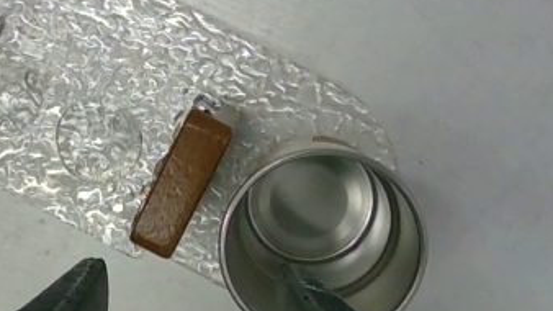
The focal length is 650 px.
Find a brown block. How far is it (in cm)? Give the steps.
Location: (180, 182)
Edge pixels: (146, 250), (214, 117)
Size in pixels = sqrt((214 - 146)^2 + (250 - 117)^2) = 149 px
Real size: about 5.9 cm
Distance from the camera = focal length * real size / size in pixels = 650 * 5.9 / 149 = 25.7 cm
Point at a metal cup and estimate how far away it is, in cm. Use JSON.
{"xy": [323, 234], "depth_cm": 32.6}
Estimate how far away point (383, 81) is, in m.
0.311
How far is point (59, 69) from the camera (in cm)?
32.4
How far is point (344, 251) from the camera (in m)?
0.325
